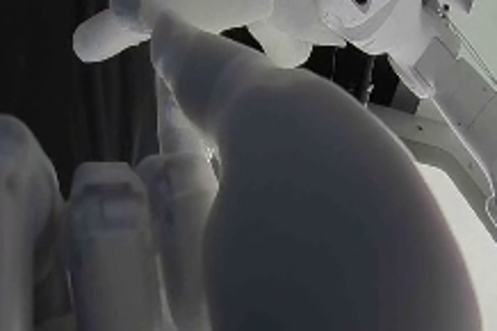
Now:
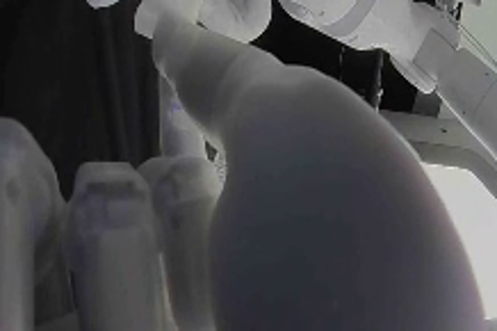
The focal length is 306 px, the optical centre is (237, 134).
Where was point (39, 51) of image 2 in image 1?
[18, 9]
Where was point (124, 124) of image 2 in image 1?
[101, 91]
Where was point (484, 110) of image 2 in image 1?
[479, 126]
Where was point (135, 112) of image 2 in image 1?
[114, 80]
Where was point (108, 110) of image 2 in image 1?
[86, 76]
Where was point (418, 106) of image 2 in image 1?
[397, 100]
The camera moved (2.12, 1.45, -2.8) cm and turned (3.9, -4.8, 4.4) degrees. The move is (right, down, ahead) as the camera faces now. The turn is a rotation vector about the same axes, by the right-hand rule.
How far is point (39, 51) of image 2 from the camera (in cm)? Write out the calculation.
In image 1: (18, 9)
Lens distortion: too large to triangulate
Depth ≈ 71.9 cm
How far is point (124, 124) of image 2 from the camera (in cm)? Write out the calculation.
In image 1: (101, 91)
Lens distortion: too large to triangulate
Depth ≈ 122.9 cm
